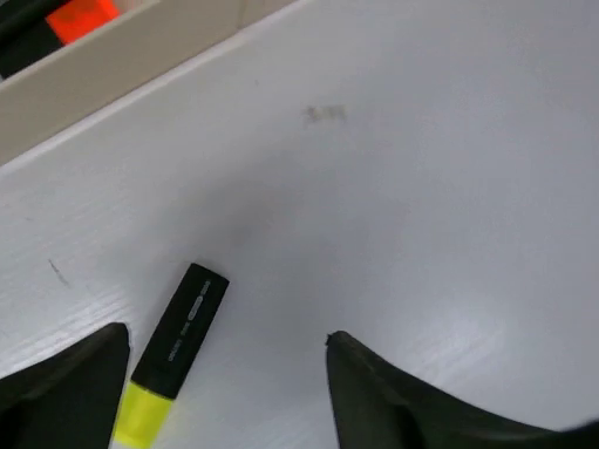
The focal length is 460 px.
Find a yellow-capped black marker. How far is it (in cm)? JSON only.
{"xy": [167, 360], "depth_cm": 24.7}
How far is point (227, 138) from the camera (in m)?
0.259
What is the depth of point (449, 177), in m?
0.277
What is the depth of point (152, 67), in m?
0.237
